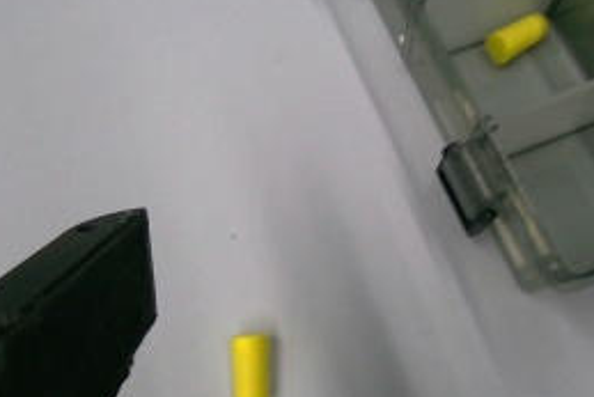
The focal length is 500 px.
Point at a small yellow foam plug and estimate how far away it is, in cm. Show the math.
Location: (512, 37)
Edges: (490, 52), (547, 23)
Apparent span = √((547 − 490)² + (52 − 23)²) = 64 px
Physical span ≈ 2.4 cm
Distance = focal length × physical span / apparent span = 500 × 2.4 / 64 = 18.8 cm
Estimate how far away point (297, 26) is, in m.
0.206
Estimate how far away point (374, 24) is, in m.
0.205
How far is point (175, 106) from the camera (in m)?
0.194
